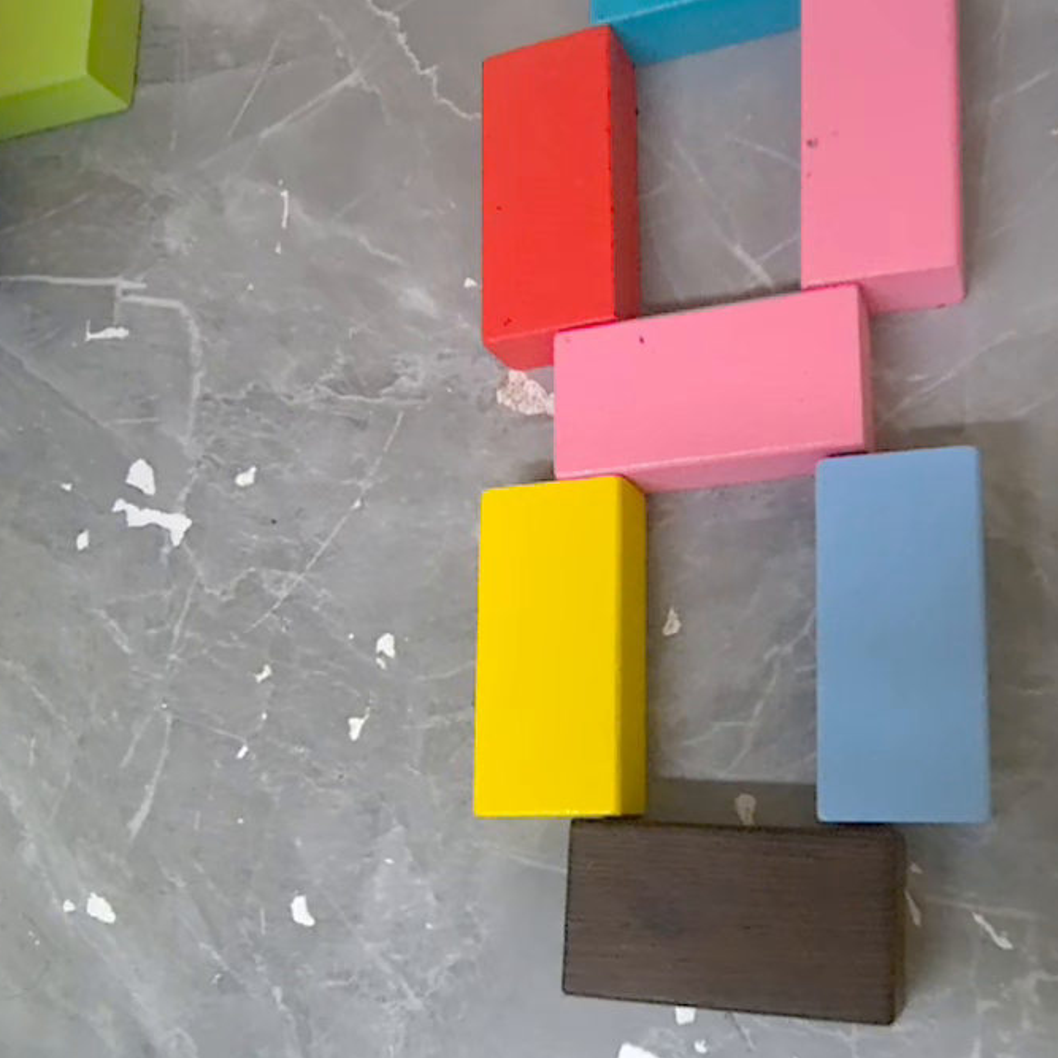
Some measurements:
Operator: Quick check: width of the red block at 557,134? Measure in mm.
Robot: 31
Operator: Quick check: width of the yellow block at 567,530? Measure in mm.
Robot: 32
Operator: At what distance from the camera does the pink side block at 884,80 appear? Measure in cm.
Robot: 19.7
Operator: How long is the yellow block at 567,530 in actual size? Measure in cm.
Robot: 5.9
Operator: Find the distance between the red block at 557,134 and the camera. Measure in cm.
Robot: 21.6
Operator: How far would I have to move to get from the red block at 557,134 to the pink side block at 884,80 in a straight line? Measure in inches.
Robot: 2.5
